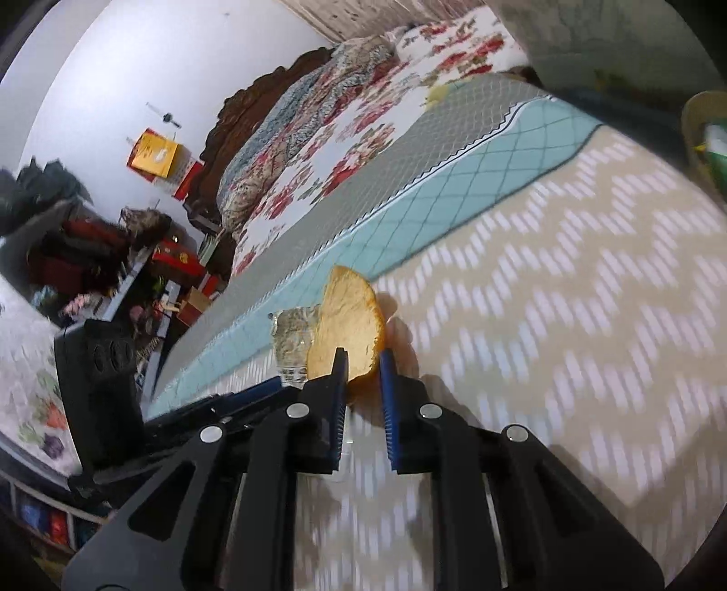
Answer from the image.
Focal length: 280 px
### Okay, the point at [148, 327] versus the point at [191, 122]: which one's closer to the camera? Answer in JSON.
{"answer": "point at [148, 327]"}

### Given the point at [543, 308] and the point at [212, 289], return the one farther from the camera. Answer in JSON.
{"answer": "point at [212, 289]"}

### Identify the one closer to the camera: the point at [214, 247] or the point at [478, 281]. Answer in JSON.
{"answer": "point at [478, 281]"}

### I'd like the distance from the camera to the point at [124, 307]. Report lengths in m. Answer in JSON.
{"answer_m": 1.36}

